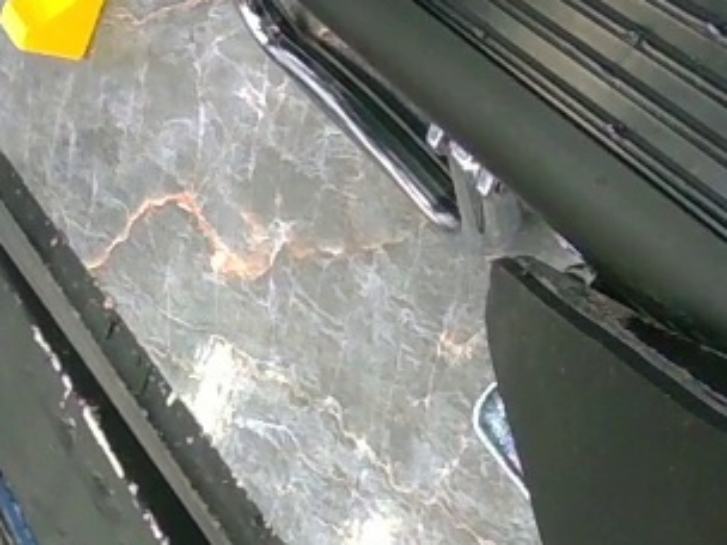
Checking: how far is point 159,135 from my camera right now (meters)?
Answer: Point 159,135 sits about 0.312 meters away.
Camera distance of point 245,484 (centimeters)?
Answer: It's 27.5 centimeters away.
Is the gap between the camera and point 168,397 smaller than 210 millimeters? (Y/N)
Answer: N
